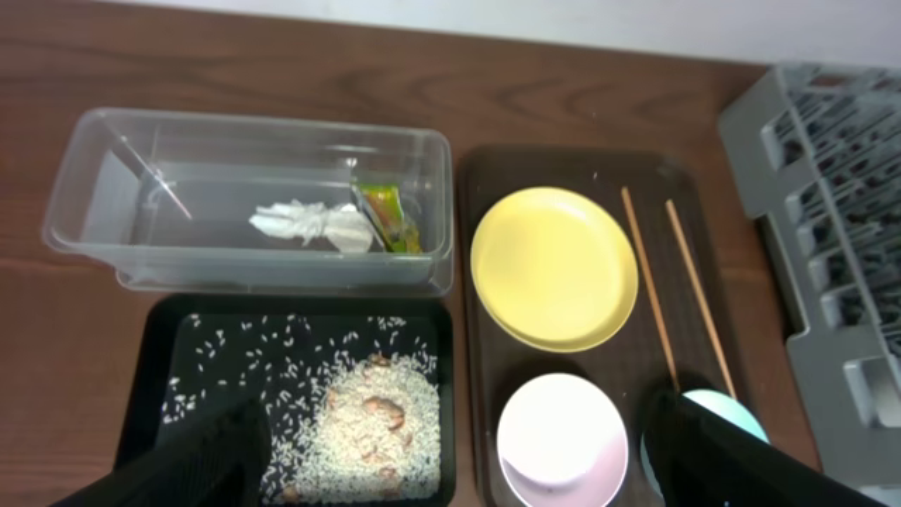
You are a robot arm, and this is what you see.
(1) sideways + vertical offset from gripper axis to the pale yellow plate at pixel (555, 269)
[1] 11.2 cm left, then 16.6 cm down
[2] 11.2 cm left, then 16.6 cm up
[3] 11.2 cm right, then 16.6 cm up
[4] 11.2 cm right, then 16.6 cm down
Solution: [4] 11.2 cm right, then 16.6 cm down
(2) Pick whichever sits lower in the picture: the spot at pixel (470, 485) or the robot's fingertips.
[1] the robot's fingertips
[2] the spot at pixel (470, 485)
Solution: [2] the spot at pixel (470, 485)
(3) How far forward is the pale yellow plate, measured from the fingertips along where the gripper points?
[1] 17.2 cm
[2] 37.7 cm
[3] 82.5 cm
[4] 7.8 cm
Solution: [2] 37.7 cm
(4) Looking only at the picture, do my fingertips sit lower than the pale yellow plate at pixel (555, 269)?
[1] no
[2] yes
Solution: [2] yes
